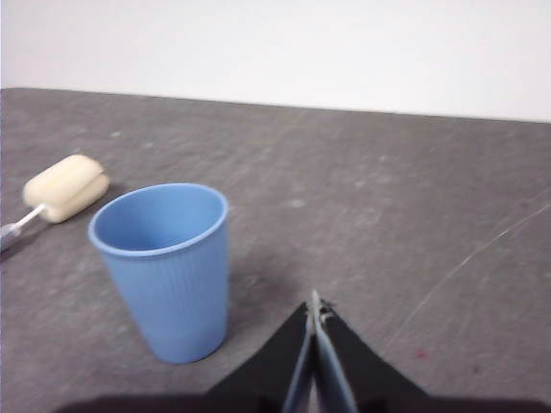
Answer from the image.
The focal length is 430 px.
- how wide the cup at (168, 268) is?
- roughly 7.2cm
- Ranking the pale curved scratch at (470, 256) and the cup at (168, 268) by distance from the camera, which comes out farther?
- the pale curved scratch
- The cup at (168, 268) length?
- roughly 12.2cm
